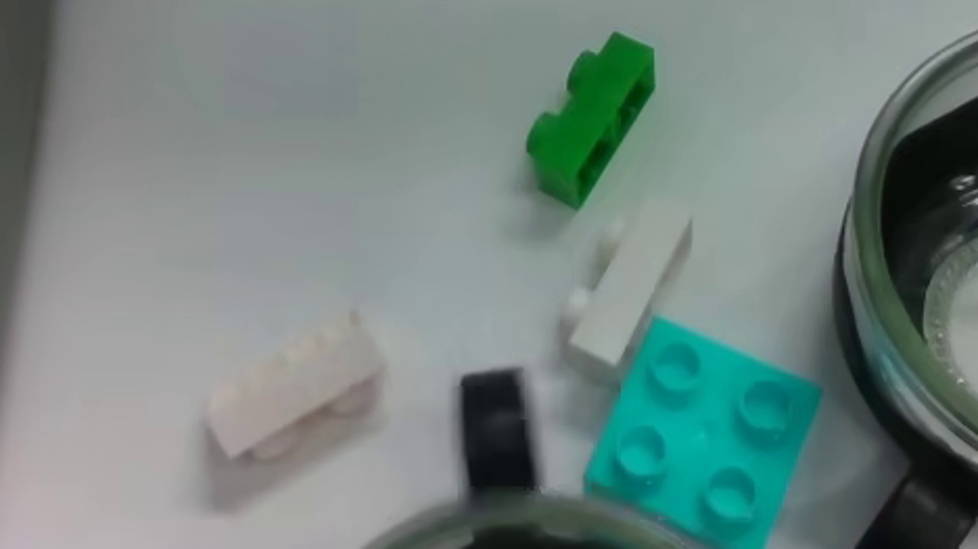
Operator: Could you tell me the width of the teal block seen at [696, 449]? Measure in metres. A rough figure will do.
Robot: 0.03m.
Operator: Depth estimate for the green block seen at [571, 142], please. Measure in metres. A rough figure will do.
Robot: 0.24m.
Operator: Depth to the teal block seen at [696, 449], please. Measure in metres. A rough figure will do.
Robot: 0.22m.
